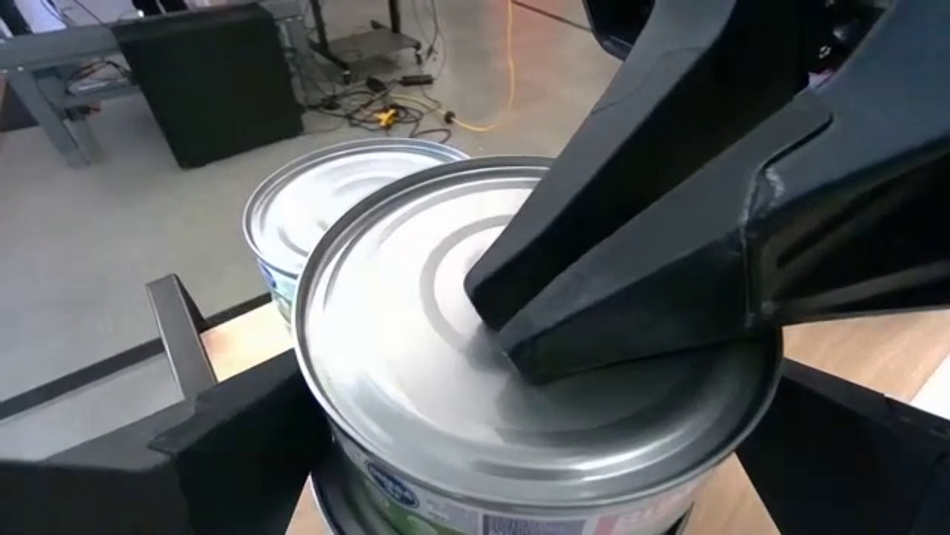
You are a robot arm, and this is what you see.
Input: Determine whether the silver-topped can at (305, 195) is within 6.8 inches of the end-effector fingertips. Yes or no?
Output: yes
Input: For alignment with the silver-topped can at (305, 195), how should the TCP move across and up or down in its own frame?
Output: 2.7 inches to the left / 1.0 inches up
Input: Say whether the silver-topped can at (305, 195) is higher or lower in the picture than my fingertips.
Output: higher
